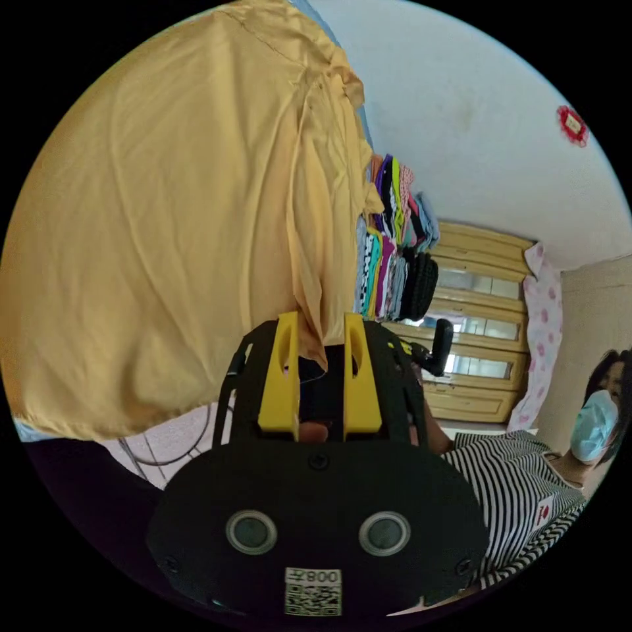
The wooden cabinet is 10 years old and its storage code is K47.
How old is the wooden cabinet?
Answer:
10 years
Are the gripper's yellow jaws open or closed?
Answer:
The jaws are open, with a gap between them.
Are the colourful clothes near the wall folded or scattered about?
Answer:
Folded and stacked
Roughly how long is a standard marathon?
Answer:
About 42.2 kilometres
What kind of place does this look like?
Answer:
A room in a home
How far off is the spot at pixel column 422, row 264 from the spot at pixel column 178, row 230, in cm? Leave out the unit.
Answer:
116.4
